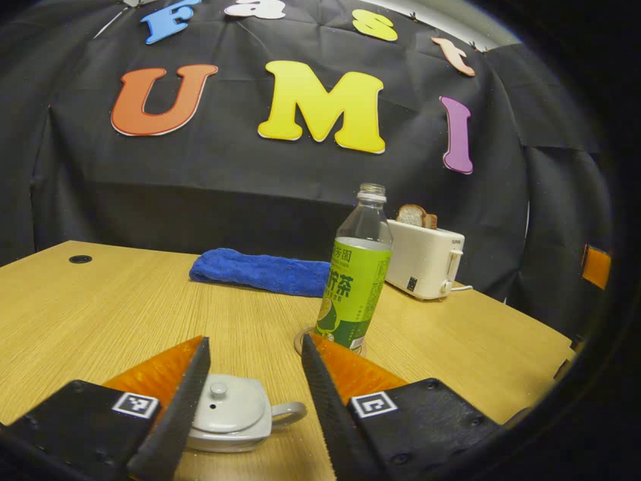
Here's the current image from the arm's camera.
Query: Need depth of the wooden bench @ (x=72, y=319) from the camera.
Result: 6.0 inches.
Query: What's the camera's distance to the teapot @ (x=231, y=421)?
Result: 2.9 inches.
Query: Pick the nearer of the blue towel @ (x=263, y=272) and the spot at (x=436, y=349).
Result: The spot at (x=436, y=349).
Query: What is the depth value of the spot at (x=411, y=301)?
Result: 17.3 inches.
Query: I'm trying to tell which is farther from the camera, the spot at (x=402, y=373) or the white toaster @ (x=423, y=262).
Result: The white toaster @ (x=423, y=262).
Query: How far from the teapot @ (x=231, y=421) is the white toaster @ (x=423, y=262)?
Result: 17.1 inches.
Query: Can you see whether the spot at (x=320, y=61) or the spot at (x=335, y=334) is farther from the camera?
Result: The spot at (x=320, y=61).
